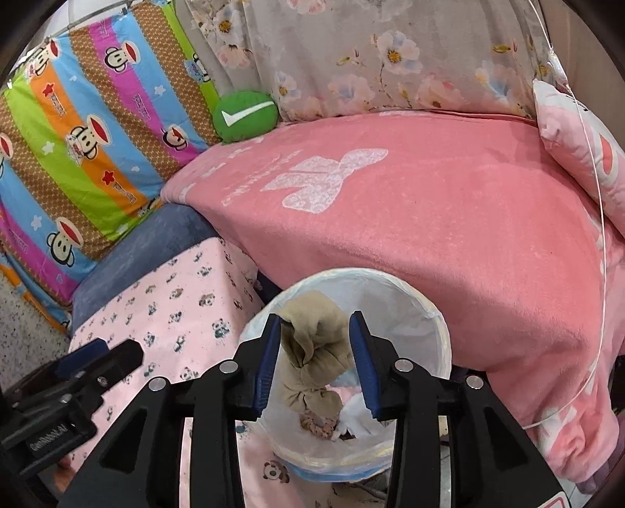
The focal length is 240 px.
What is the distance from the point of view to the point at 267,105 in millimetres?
1034

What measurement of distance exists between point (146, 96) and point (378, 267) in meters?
1.217

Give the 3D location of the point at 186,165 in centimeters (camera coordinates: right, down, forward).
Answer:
(-63.4, -49.1, 102.1)

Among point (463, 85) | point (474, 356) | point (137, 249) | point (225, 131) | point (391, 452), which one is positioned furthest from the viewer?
point (225, 131)

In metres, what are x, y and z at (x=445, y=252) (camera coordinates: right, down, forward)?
(0.161, -0.013, 0.265)

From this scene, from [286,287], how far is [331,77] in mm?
825

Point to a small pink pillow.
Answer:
(578,145)

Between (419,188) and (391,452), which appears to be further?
(419,188)

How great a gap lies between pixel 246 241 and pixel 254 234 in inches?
3.18

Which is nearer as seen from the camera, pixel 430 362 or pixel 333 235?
pixel 430 362

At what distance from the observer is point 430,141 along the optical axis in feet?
1.571

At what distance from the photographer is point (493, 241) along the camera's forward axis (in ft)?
0.809

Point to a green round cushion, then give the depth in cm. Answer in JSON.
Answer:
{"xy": [246, 115], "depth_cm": 102.7}

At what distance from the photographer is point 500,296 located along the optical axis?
0.208 m

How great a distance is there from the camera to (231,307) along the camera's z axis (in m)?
0.374

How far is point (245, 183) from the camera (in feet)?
1.974

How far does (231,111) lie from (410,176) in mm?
1063

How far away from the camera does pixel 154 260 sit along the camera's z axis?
0.704 m

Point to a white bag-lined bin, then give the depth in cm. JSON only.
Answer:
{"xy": [414, 309], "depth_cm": 27.0}

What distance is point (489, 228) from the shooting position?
261mm

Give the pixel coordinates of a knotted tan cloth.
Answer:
(316,352)
